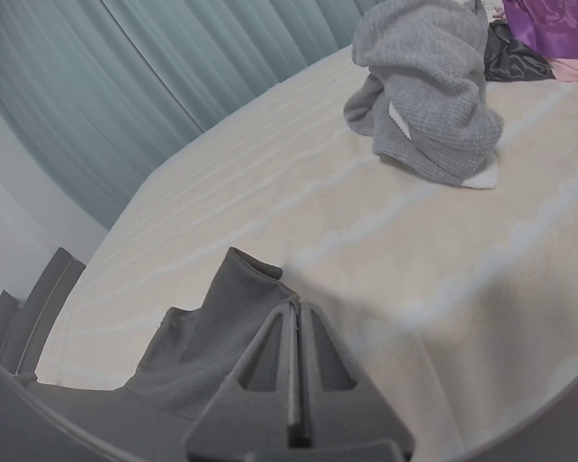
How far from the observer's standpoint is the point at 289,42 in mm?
913

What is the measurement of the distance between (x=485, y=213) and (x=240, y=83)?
1.328m

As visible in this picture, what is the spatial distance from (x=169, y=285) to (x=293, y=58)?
125.3 centimetres

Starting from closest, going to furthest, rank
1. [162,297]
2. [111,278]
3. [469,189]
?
[469,189] → [162,297] → [111,278]

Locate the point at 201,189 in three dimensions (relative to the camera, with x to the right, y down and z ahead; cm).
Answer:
(-17.8, -8.1, 42.2)

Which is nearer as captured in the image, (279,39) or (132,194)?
(279,39)

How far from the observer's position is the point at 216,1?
72.2 cm

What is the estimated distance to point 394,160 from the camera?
0.186 metres

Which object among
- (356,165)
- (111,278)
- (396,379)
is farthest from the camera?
(111,278)

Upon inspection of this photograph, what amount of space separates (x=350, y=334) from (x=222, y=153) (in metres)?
0.505

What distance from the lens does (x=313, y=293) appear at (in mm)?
156

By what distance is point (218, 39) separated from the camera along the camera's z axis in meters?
0.875

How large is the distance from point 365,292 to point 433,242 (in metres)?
0.055

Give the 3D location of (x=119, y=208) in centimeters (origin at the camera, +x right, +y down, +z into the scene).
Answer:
(-161.2, -16.1, 177.7)

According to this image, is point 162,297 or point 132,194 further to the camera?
point 132,194

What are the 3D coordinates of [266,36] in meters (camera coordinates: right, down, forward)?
(-0.125, -1.021, 0.885)

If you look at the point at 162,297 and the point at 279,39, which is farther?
the point at 279,39

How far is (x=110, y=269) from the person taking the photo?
0.451 meters

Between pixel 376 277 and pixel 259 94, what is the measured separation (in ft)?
4.256

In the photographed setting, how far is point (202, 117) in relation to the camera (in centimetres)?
120.4

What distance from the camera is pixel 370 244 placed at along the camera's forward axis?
154 millimetres

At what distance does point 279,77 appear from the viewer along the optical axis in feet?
3.453

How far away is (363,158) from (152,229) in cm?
44.9
